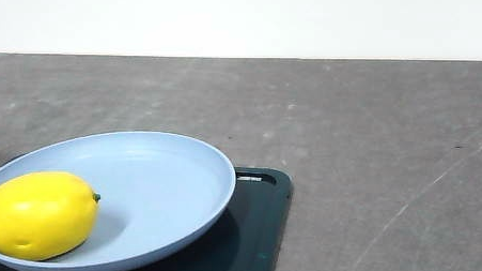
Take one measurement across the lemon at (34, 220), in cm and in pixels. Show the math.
True size ~ 5.8 cm
Opposite edges: (34, 172), (34, 260)
Size in the image = 260 - 172 = 88 px
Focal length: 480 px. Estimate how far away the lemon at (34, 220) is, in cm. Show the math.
Distance = focal length * true size / size in the image = 480 * 5.8 / 88 = 31.6 cm
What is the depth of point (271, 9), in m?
0.702
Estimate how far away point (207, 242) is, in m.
0.346
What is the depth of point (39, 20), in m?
0.772
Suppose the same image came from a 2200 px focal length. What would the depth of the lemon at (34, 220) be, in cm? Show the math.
Distance = focal length * true size / size in the image = 2200 * 5.8 / 88 = 145.0 cm
